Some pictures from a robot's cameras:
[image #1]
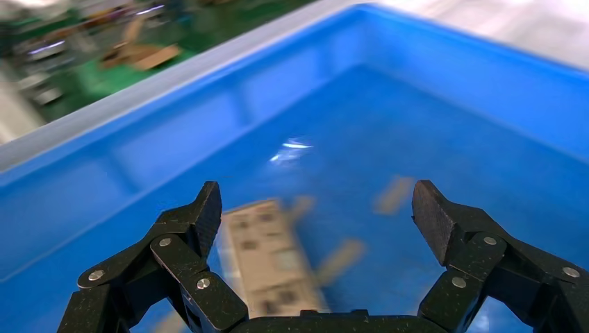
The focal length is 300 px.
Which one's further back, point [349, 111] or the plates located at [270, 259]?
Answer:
Point [349, 111]
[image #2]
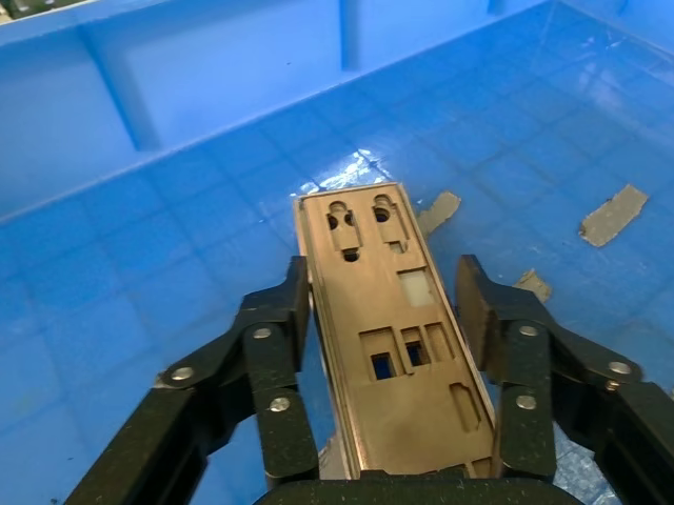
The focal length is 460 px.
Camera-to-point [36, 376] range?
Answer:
About 7 inches
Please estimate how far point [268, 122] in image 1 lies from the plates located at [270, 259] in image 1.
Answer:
About 7 inches
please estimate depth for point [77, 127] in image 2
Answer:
About 8 inches
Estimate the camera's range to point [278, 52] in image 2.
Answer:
About 9 inches
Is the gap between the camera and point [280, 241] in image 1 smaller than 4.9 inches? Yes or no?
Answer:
No
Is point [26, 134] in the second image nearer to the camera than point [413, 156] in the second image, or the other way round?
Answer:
Point [26, 134] in the second image
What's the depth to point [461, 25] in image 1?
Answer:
About 18 inches
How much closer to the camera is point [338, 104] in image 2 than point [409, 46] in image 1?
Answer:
3 inches
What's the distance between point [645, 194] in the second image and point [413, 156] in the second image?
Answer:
About 5 inches
